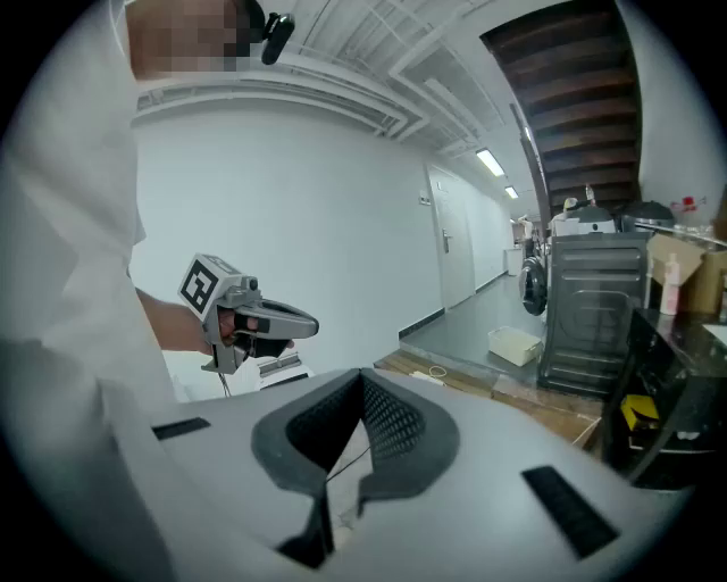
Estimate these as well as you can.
- measured depth of the point at (x=341, y=266) (cm): 134
- sensor-to-point at (x=395, y=260) distance (cm): 168
- depth to the point at (x=429, y=259) (cm): 202
- the point at (x=370, y=210) distance from viewpoint (cm): 149
- the point at (x=434, y=304) z distance from camera (cm): 208
- range to the point at (x=364, y=166) (cm): 145
- distance camera to the point at (x=272, y=176) (cm): 102
- distance from the point at (x=341, y=266) to the point at (x=370, y=210) (cm): 61
